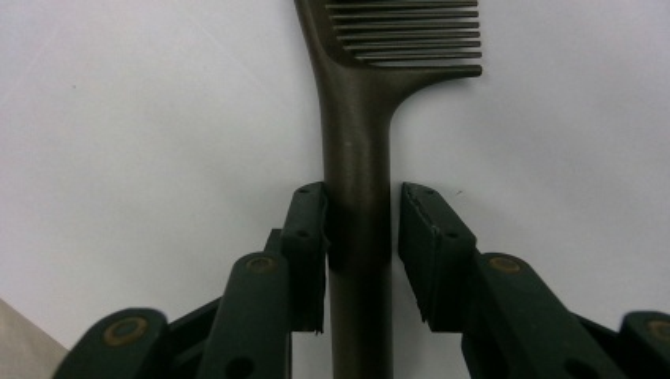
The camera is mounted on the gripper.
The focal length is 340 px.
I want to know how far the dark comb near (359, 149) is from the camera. Roughly 3.2 inches.
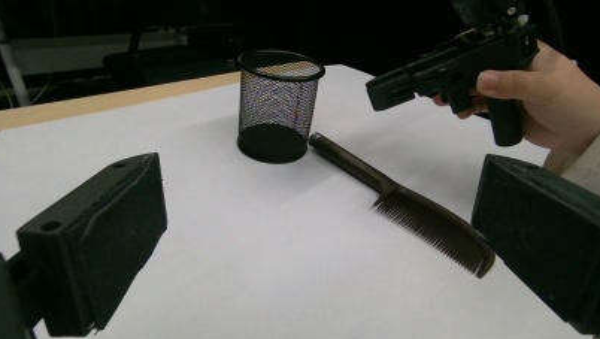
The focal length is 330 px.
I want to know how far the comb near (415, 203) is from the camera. Roughly 12.6 inches.
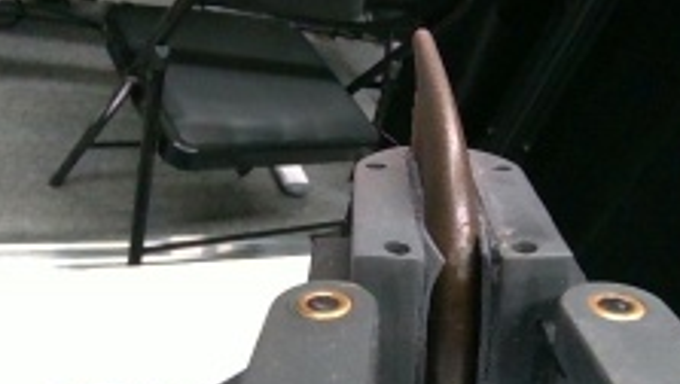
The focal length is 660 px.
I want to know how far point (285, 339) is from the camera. Roughly 2.8 inches.
